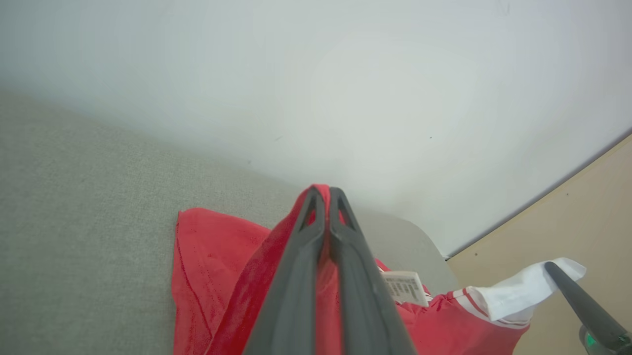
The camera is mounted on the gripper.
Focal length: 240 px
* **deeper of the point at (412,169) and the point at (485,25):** The point at (412,169)
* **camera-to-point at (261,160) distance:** 56.7 centimeters
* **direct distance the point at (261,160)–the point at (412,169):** 45.4 centimeters
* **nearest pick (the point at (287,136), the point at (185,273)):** The point at (185,273)
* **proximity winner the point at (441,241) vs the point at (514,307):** The point at (514,307)
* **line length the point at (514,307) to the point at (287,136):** 47.8 centimeters
